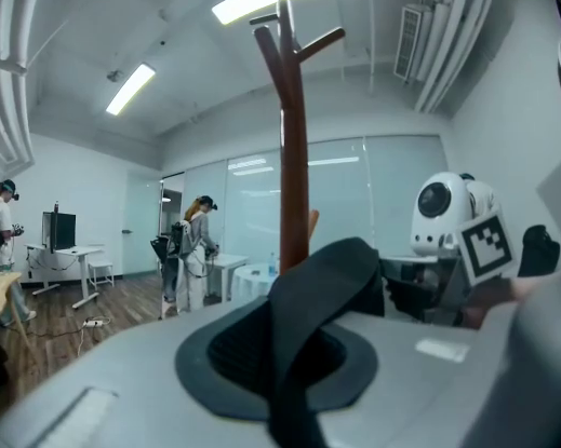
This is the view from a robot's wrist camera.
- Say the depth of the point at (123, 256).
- Roughly 2.589 m from the viewpoint.
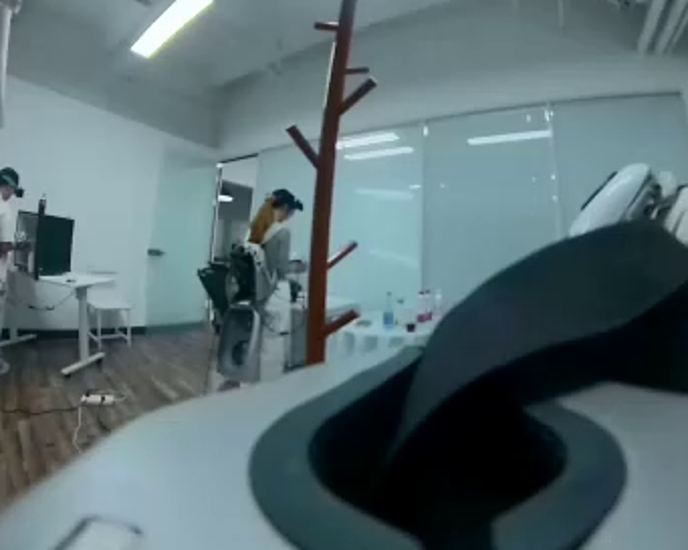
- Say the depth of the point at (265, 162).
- Roughly 3.740 m from the viewpoint.
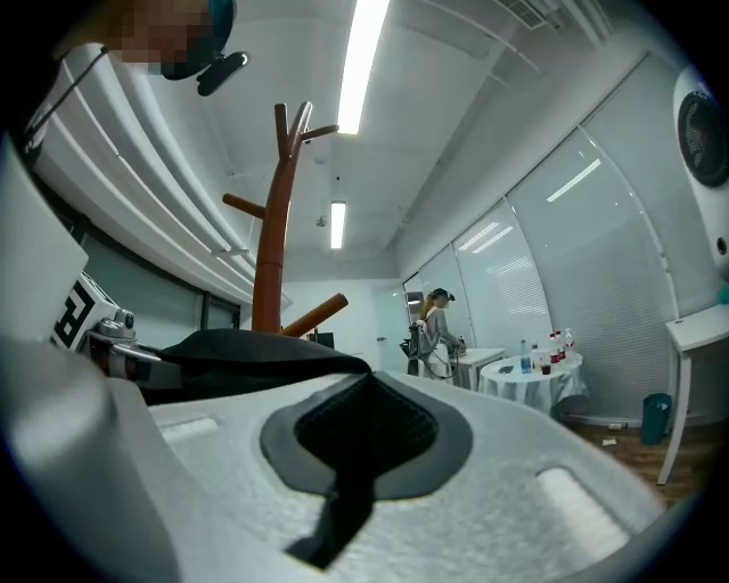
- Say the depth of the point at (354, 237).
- Roughly 4.100 m from the viewpoint.
